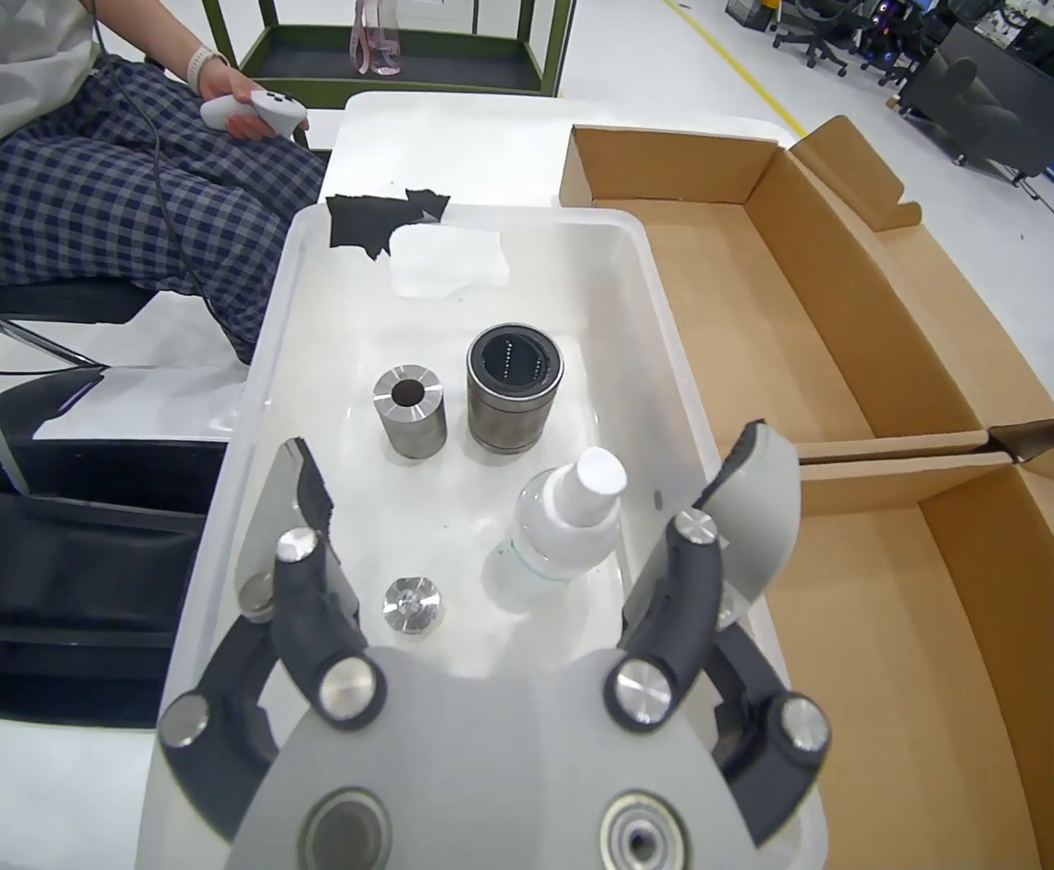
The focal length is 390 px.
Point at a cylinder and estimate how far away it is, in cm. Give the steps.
Pixel: (408, 413)
Endpoints: (382, 424), (443, 399)
Size in pixels = √((443 - 382)² + (424 - 399)²) = 66 px
Real size ≈ 3.5 cm
Distance = focal length · real size / size in pixels = 390 · 3.5 / 66 = 20.7 cm
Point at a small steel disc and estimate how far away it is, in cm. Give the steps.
Pixel: (411, 603)
Endpoints: (412, 577), (412, 636)
Size in pixels = 636 - 577 = 59 px
Real size ≈ 2.6 cm
Distance = focal length · real size / size in pixels = 390 · 2.6 / 59 = 17.2 cm
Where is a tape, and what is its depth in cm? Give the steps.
Pixel: (377, 223)
Endpoints: (331, 228), (436, 221)
Size in pixels = √((436 - 331)² + (228 - 221)²) = 105 px
Real size ≈ 6.0 cm
Distance = focal length · real size / size in pixels = 390 · 6.0 / 105 = 22.3 cm
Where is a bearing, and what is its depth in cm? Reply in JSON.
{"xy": [513, 396], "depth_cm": 19.8}
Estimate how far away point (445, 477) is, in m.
0.25
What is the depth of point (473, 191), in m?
0.39
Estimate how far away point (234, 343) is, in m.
0.59
